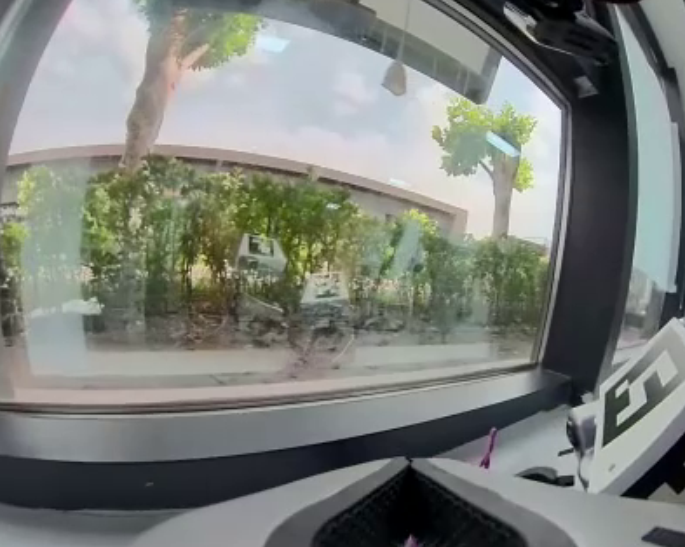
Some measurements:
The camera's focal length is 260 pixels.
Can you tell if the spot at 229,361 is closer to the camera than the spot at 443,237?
Yes.
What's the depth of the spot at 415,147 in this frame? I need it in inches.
12.8
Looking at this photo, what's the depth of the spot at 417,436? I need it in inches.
8.7
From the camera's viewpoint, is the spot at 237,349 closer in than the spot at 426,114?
Yes.
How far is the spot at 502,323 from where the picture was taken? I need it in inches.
15.0
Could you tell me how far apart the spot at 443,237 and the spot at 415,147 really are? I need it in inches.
4.8
